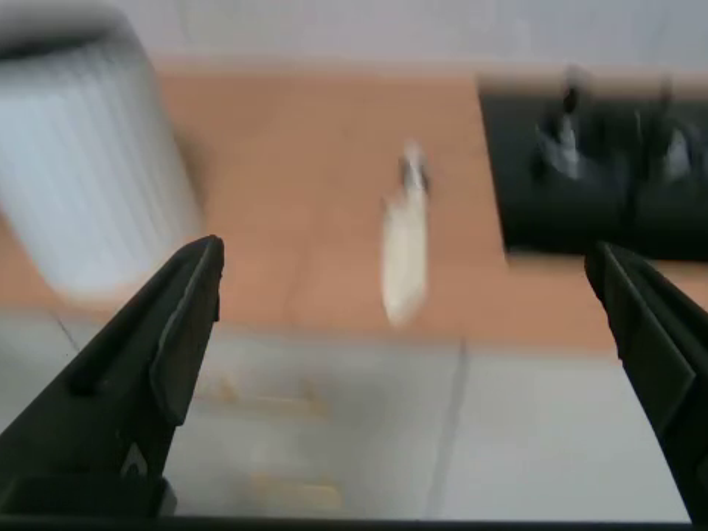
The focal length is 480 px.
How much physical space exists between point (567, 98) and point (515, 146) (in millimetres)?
179

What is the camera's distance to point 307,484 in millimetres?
783

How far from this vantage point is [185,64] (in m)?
0.873

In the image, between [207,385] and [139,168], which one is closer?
[139,168]

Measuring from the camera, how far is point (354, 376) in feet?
1.695

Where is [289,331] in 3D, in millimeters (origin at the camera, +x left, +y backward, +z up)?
(58, -435, -59)

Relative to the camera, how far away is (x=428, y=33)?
2.690 feet

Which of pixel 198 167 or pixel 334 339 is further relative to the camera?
pixel 198 167

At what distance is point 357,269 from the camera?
18.75 inches

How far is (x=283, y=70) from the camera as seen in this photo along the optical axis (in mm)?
843

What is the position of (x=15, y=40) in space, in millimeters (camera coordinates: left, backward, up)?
(270, -392, 180)

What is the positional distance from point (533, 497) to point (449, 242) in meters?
0.505

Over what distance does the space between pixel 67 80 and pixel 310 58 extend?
1.972 feet

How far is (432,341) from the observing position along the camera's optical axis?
0.435 meters

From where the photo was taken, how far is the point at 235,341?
0.474 m

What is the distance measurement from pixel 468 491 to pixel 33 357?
0.646 meters

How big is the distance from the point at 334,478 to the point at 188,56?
2.571ft

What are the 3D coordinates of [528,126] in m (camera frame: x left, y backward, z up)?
(-0.250, -0.681, 0.200)

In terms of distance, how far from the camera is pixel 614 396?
1.645ft

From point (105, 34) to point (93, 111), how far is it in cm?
8.5

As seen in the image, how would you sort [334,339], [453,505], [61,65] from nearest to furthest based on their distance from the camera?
[61,65], [334,339], [453,505]

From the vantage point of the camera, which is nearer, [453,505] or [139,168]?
[139,168]

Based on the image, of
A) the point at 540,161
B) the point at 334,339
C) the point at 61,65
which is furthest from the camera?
the point at 540,161
